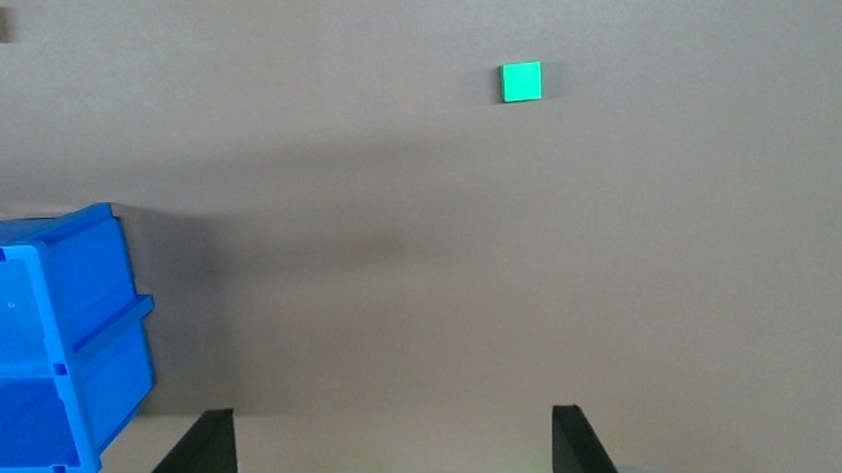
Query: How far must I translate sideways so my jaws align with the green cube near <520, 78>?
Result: right 0.102 meters
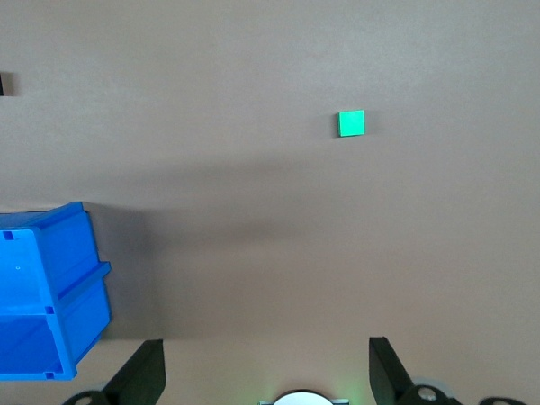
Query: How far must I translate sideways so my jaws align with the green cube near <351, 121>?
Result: right 0.104 meters
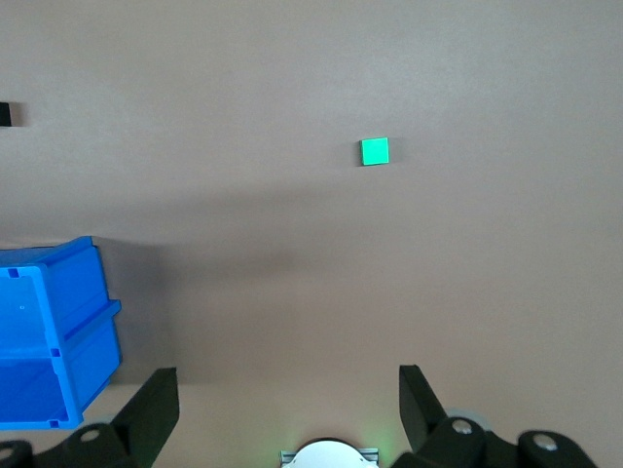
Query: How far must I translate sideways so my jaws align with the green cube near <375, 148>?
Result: right 0.101 meters
